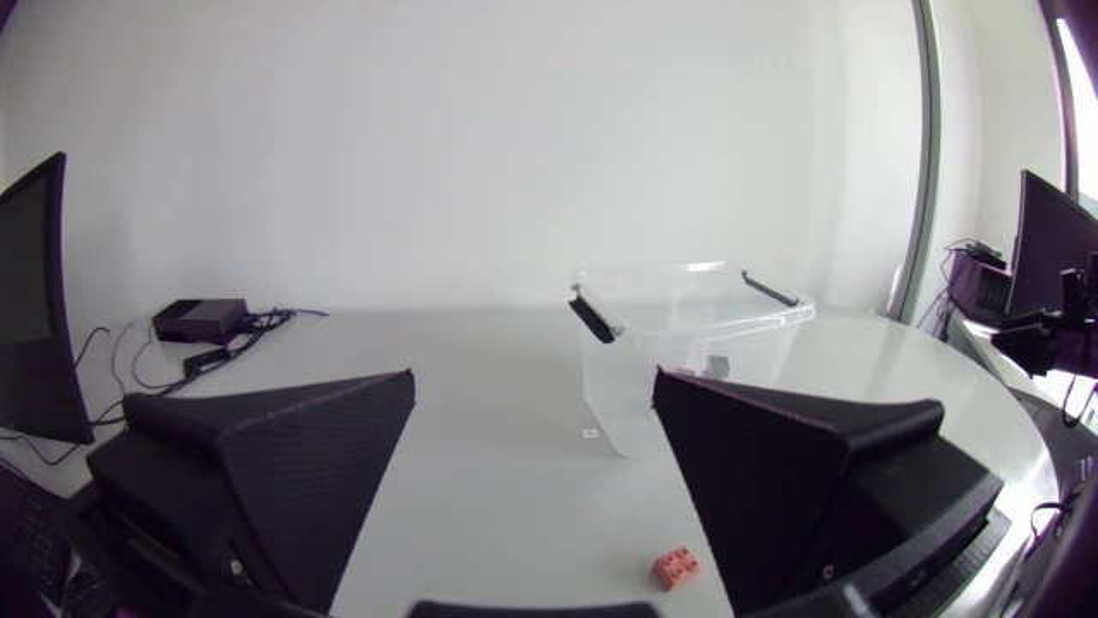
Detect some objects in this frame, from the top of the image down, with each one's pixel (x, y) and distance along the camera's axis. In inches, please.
- clear plastic box: [642, 320]; 20.9 in
- red toy brick: [676, 567]; 9.8 in

